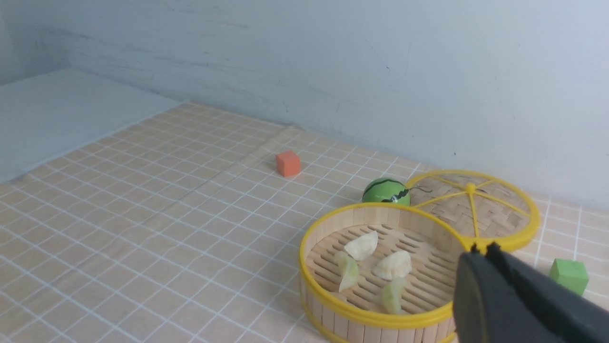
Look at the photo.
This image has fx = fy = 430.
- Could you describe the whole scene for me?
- A round, yellow-rimmed basket holding a few pale white and greenish pieces sits on a tiled surface, with a dark gripper at the right edge of the view. Behind the basket are a round, tan and yellow lid-like object and a dark green rounded object, with an orange-red block farther back and a green block off to the right. A plain, pale wall fills the background.
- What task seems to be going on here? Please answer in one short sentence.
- The gripper seems to be reaching toward a round basket, perhaps to put in or take out the small items it holds.
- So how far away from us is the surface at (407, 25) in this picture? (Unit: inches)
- 30.3 inches
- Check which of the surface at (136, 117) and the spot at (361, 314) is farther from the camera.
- The surface at (136, 117)
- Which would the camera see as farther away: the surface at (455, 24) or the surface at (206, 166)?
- The surface at (206, 166)
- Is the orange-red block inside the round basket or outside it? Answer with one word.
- Outside
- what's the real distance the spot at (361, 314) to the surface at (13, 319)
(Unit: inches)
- 18.0 inches
